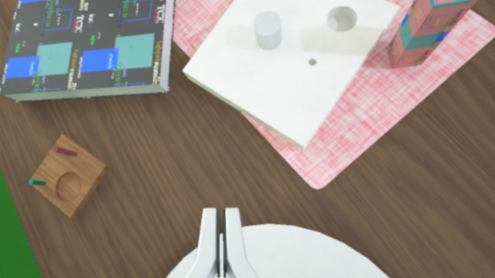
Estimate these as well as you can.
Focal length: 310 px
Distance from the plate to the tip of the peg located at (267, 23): 2.5 cm
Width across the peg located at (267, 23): 2.4 cm
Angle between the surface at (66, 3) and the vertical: 90°
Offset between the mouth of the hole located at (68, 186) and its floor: 0.5 cm
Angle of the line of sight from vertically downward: 16°
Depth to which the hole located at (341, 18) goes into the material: 1.5 cm
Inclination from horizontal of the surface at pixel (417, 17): 90°
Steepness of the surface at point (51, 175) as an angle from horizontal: 0°
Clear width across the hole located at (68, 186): 3.1 cm
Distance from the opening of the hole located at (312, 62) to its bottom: 0.5 cm
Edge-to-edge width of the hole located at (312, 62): 0.7 cm
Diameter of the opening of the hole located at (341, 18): 2.7 cm
